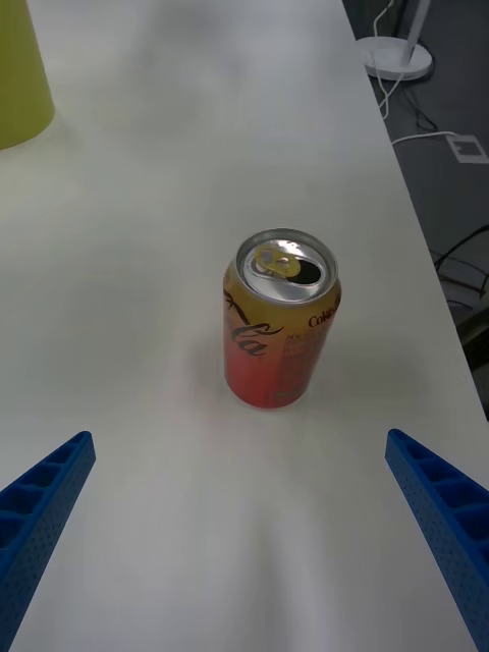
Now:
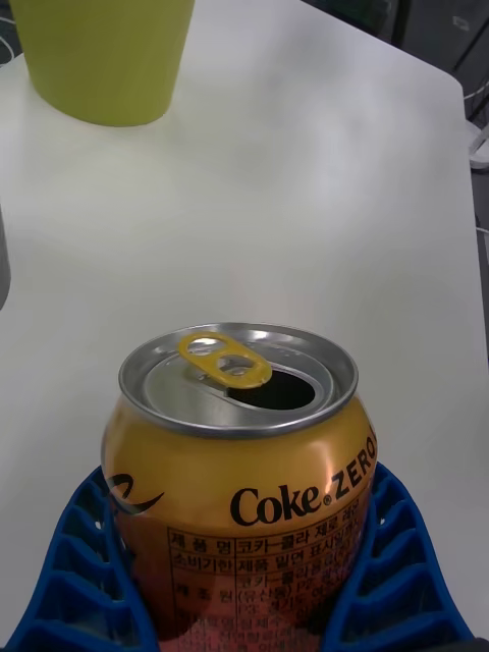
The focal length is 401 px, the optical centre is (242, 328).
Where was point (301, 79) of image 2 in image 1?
[173, 47]
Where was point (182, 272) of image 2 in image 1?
[95, 242]
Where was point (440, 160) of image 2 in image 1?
[330, 65]
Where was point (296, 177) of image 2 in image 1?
[187, 129]
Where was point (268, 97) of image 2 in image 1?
[145, 73]
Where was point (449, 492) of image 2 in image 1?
[401, 341]
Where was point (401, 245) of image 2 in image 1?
[305, 149]
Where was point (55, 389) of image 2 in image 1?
out of view
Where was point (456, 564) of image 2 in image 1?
[421, 399]
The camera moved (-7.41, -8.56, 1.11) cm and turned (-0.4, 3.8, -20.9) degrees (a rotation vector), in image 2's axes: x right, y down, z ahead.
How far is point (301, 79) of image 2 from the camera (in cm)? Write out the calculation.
Same point in image 1: (173, 47)
Lens distortion: small
With the camera's turn undone = (173, 47) rotated by (0.4, -3.8, 20.9) degrees = (253, 30)
Parallax in y = 30 - 79 = -49 px
Pixels from centre = 30 - 328 = -298 px
Depth = (focal length × move down - pixels from centre × move ahead) / parallax = (401 × (-8.56) - (-298) × 1.11) / (-49) = (-3432.56 - (-330.78)) / (-49) = -3101.78 / (-49) = 63.3 cm
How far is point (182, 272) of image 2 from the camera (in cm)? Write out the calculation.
Same point in image 1: (95, 242)
Lens distortion: small
With the camera's turn undone = (95, 242) rotated by (0.4, -3.8, 20.9) degrees = (107, 184)
Parallax in y = 184 - 272 = -88 px
Pixels from centre = 184 - 328 = -144 px
Depth = (focal length × move down - pixels from centre × move ahead) / parallax = (401 × (-8.56) - (-144) × 1.11) / (-88) = (-3432.56 - (-159.84)) / (-88) = -3272.72 / (-88) = 37.2 cm
